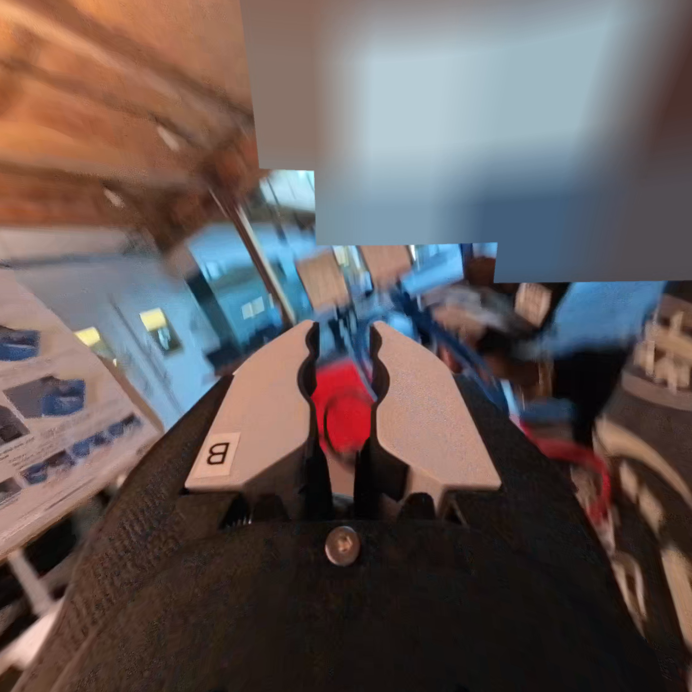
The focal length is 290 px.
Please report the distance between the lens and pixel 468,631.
4.1 cm.
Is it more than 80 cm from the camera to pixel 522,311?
No.
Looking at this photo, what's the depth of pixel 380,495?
30.8 cm.
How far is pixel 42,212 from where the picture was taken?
359.9 cm.
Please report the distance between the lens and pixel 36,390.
47.9 cm.
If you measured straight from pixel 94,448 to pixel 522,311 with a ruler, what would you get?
68.7 cm.
